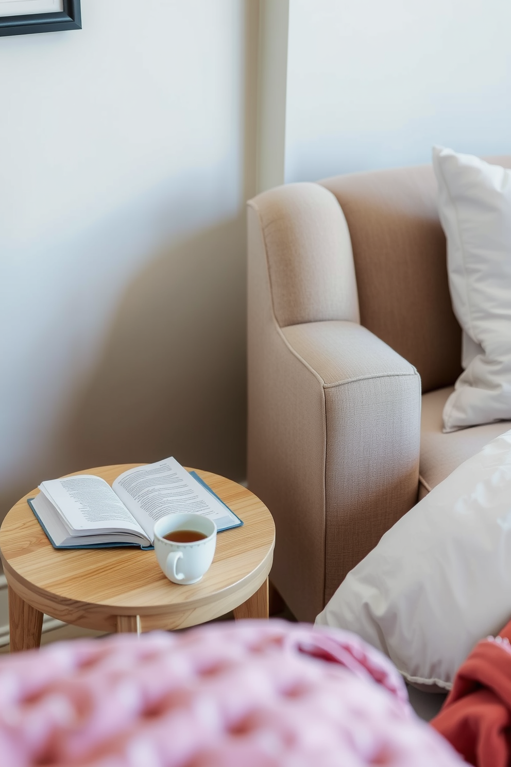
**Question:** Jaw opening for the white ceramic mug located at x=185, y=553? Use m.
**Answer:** 0.08 m

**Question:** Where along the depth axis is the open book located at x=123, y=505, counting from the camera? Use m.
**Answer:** 1.62 m

